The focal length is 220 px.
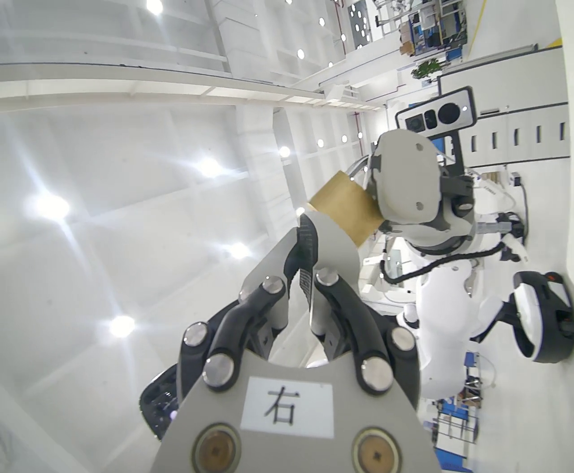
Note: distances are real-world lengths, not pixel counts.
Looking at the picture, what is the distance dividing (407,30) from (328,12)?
2.54 meters

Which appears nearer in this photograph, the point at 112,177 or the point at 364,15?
the point at 112,177

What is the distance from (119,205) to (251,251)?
7.261ft

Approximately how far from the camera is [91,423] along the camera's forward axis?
2.38 meters

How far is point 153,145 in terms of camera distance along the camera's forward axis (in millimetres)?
3018

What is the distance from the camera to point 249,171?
4.05 meters

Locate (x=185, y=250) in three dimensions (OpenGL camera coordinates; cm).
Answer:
(-172.1, -40.1, -333.2)

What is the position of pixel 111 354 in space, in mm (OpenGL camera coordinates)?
(-2486, -1748, -2641)

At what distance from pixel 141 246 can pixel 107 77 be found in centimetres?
210.6

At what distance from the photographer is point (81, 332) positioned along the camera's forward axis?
7.922ft

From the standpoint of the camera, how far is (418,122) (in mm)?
202

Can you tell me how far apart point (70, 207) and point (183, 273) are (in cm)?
166.9

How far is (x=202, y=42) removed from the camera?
3566 millimetres

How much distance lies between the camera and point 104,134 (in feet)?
8.50

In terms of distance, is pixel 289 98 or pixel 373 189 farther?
pixel 289 98

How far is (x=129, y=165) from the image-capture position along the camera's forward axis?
2.82 m

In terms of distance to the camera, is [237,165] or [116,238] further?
[237,165]
